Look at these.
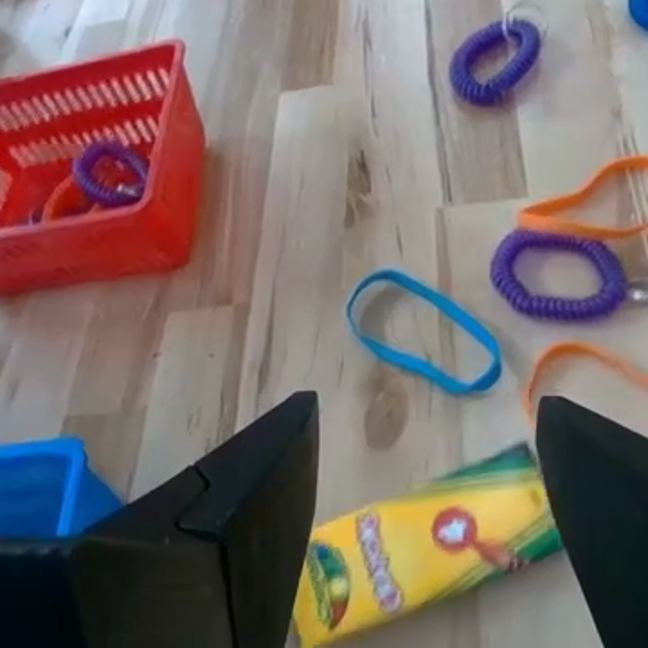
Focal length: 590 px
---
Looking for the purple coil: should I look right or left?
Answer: Right.
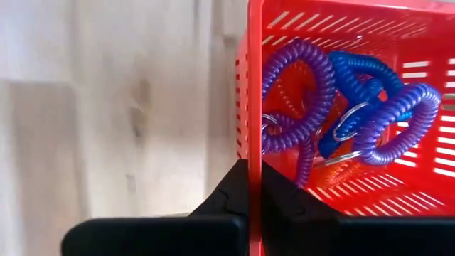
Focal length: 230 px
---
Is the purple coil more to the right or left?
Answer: Right.
